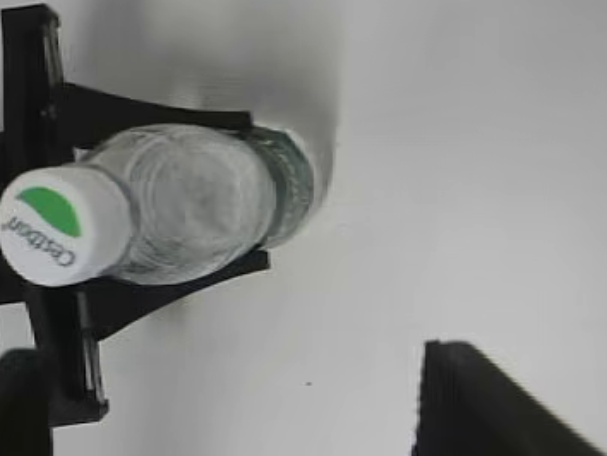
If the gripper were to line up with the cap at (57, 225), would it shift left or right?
Left!
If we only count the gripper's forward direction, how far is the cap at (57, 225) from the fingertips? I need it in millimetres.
Looks like 100 millimetres.
